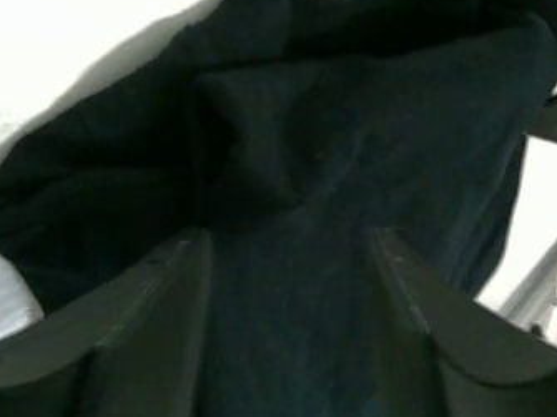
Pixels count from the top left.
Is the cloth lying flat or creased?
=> The cloth is creased and folded over in places.
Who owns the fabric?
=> I can't tell from the photo who owns it.
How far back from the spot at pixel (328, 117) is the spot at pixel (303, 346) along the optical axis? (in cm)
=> 4.0
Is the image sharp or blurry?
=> Blurry
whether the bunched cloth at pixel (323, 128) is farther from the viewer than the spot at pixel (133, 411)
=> yep
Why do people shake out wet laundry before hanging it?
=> Shaking it out loosens wrinkles and helps it dry more evenly.
